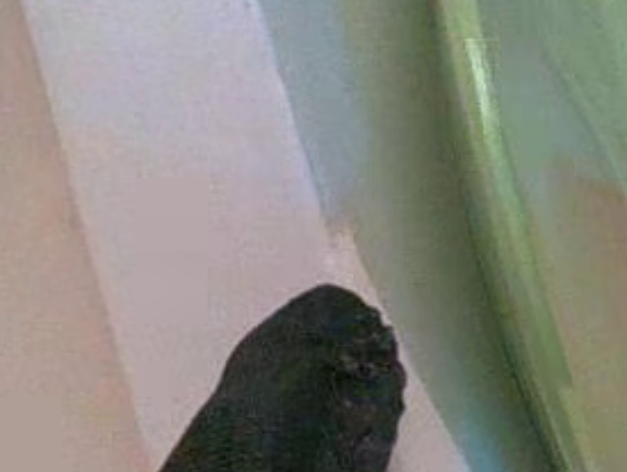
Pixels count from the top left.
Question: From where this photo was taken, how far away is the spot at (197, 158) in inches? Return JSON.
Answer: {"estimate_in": 5.0}

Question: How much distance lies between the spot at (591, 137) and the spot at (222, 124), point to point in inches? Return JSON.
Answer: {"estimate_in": 5.1}

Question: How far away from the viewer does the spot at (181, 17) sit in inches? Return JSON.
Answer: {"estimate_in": 5.1}

